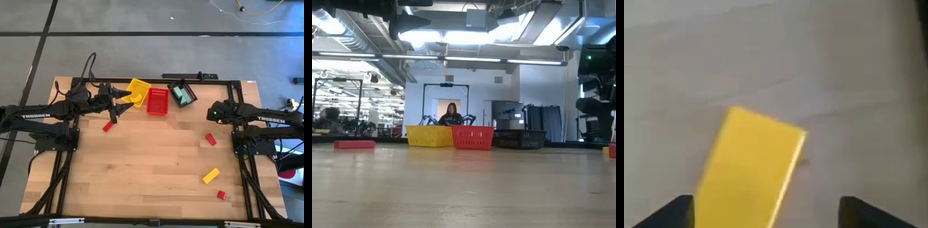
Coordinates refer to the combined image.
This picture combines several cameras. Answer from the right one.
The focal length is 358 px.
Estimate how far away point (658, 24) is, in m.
0.150
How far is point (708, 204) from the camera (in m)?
0.127
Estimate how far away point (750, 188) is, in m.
0.126
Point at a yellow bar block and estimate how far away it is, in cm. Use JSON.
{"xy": [747, 196], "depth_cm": 12.6}
